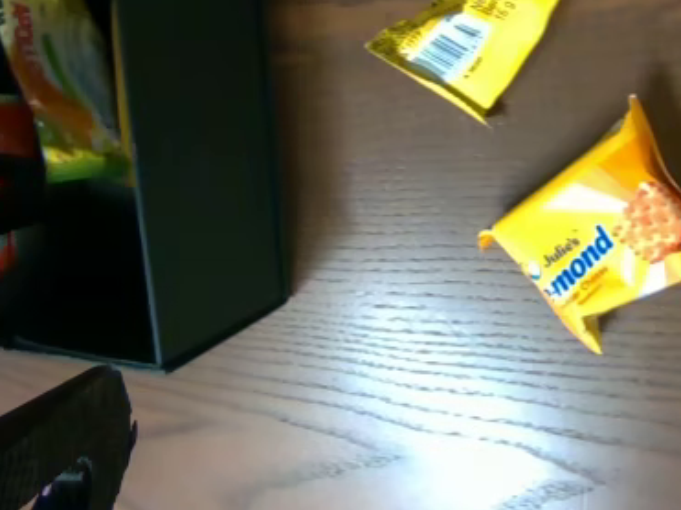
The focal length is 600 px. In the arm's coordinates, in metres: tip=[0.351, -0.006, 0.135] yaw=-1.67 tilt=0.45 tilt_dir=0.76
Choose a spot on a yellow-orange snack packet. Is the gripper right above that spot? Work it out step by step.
Yellow-orange snack packet: pixel (608, 239)
Spot straight below the gripper: (531, 245)
Error right in the image ≈ 0.026 m
Error up in the image ≈ 0.005 m
Image right, in the arm's axes = (cos(yaw), sin(yaw)) = (cos(-1.67), sin(-1.67)) = (-0.099, -0.995)
Image up, in the arm's axes = (-sin(yaw), cos(yaw)) = (0.995, -0.099)
Move = error right × image right + error up × image up = 0.026 × (-0.099, -0.995) + 0.005 × (0.995, -0.099) = (0.002, -0.026) m
New position = tip + move = (0.351, -0.006) + (0.002, -0.026) = (0.353, -0.032) m
Length of the move = √(0.002² + (-0.026)²) = 0.026 m
Lined up (within 0.02 m)? 0.026 ≥ 0.02, so no
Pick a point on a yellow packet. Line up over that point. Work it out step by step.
Yellow packet: pixel (50, 35)
Spot straight below the gripper: (531, 245)
Error right in the image ≈ -0.210 m
Error up in the image ≈ 0.078 m
Image right, in the arm's axes = (cos(yaw), sin(yaw)) = (cos(-1.67), sin(-1.67)) = (-0.099, -0.995)
Image up, in the arm's axes = (-sin(yaw), cos(yaw)) = (0.995, -0.099)
Move = error right × image right + error up × image up = -0.210 × (-0.099, -0.995) + 0.078 × (0.995, -0.099) = (0.098, 0.201) m
New position = tip + move = (0.351, -0.006) + (0.098, 0.201) = (0.449, 0.195) m
Length of the move = √(0.098² + 0.201²) = 0.224 m
Lined up before the move (within 0.02 m)? 0.224 ≥ 0.02, so no
